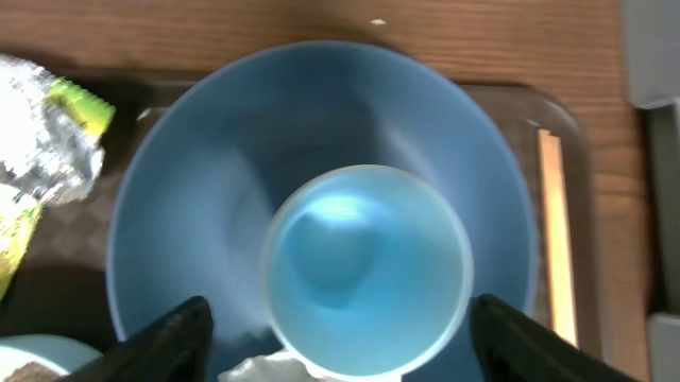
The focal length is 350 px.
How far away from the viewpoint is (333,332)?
5.60 inches

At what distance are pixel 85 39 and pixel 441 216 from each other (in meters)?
0.217

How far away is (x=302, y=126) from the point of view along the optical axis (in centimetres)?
20.4

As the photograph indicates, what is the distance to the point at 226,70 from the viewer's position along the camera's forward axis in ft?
0.518

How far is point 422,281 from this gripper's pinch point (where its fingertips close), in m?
0.064

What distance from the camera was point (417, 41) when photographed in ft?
0.764

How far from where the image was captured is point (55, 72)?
7.42 inches

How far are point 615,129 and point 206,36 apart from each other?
11.68 inches

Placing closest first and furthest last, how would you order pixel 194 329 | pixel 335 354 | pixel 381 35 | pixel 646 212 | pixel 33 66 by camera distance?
pixel 194 329, pixel 335 354, pixel 33 66, pixel 381 35, pixel 646 212

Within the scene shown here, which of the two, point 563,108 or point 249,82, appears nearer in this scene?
point 249,82

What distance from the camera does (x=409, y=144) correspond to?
21.0cm

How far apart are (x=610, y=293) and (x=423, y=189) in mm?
209

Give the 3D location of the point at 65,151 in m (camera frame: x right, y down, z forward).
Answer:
(-0.117, -0.017, 0.144)

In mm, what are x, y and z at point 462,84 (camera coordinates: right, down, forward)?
(81, -73, 232)

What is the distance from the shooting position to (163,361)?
70 mm

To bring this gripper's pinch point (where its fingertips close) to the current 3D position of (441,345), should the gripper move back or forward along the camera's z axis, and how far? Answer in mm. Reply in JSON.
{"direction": "forward", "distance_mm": 29}

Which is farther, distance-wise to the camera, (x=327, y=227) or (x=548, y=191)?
(x=548, y=191)

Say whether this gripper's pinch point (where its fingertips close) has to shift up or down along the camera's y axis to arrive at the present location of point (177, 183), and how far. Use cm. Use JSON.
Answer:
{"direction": "up", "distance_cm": 3.8}

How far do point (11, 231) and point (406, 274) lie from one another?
0.198 m

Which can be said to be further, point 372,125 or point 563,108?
point 563,108

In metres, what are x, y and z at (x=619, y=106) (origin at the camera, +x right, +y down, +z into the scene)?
(0.212, -0.065, 0.260)

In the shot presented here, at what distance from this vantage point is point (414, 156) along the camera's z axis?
21.1 centimetres

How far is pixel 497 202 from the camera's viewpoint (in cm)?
18.8

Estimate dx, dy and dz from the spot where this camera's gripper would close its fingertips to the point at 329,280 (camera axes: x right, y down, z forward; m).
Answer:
(-0.006, 0.017, 0.103)

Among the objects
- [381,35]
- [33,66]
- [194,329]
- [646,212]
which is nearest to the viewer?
[194,329]

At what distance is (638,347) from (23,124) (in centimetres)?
39.4

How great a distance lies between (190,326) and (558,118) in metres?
0.257
